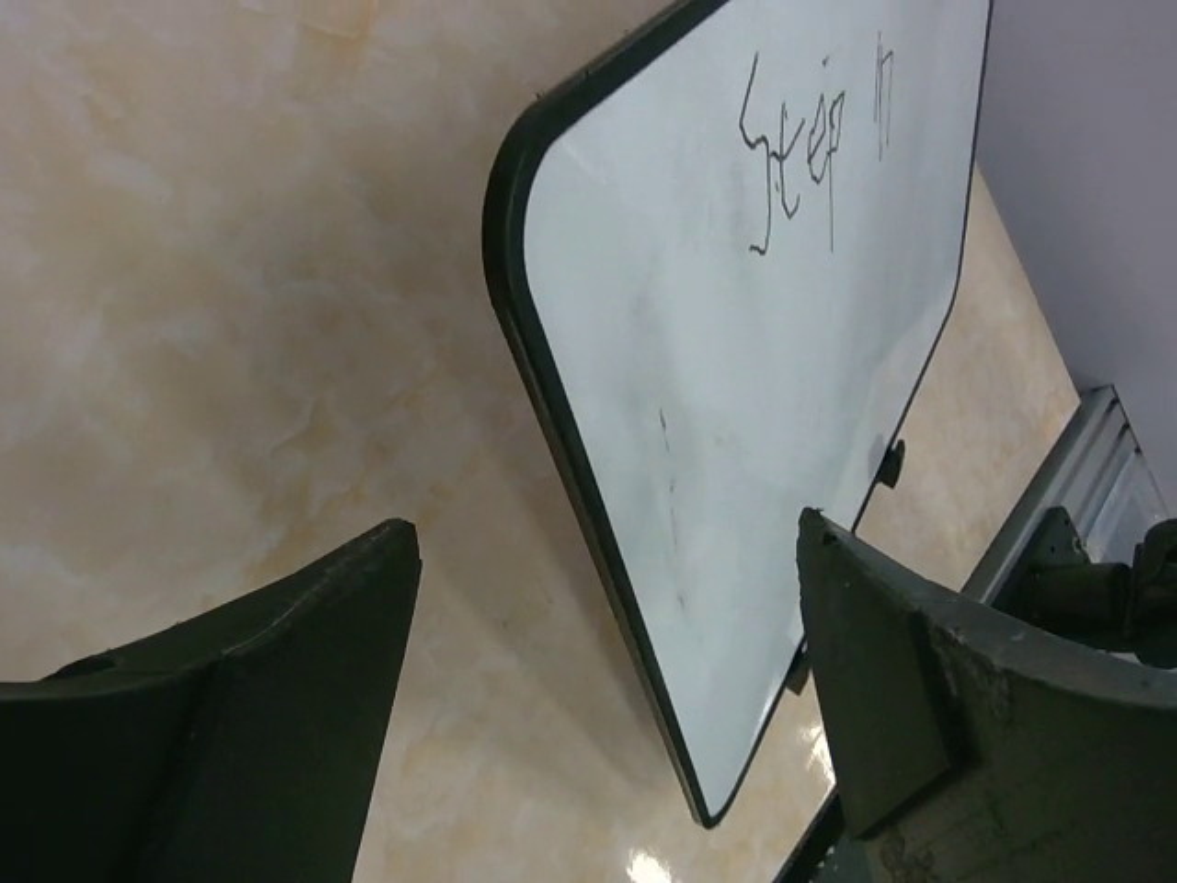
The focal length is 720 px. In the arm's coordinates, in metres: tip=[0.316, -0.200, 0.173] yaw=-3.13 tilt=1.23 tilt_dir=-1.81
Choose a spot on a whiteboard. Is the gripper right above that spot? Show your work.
Whiteboard: at (725, 216)
Where the gripper would land: (377, 586)
Gap right in the picture ≈ 0.032 m
Gap up in the picture ≈ 0.083 m
Picture right, in the arm's axes = (cos(yaw), sin(yaw)) = (cos(-3.13), sin(-3.13)) = (-1.000, -0.012)
Picture up, in the arm's axes = (-sin(yaw), cos(yaw)) = (0.012, -1.000)
Move = gap right × picture right + gap up × picture up = 0.032 × (-1.000, -0.012) + 0.083 × (0.012, -1.000) = (-0.031, -0.083) m
Goal = tip + move = (0.316, -0.200) + (-0.031, -0.083) = (0.285, -0.283) m
Distance to move = √((-0.031)² + (-0.083)²) = 0.089 m
Lined up (within 0.02 m)? 0.089 ≥ 0.02, so no
